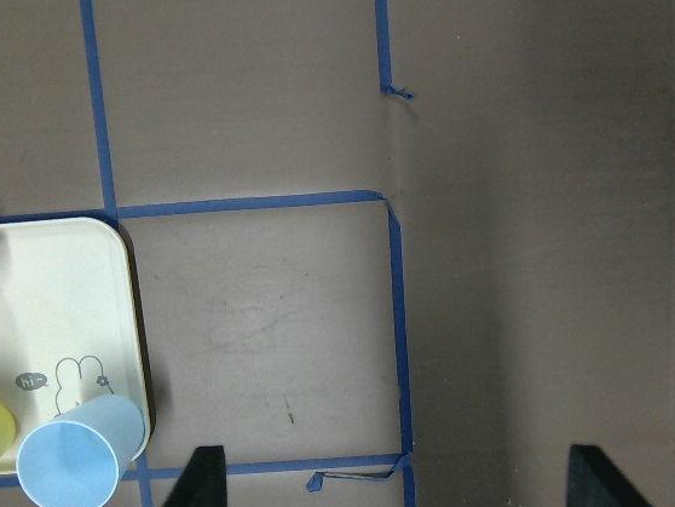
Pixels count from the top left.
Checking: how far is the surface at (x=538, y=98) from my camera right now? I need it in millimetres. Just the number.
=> 457
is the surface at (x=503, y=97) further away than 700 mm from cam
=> nope
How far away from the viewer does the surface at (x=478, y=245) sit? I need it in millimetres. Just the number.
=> 475
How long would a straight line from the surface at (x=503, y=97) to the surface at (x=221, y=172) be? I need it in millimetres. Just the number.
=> 242
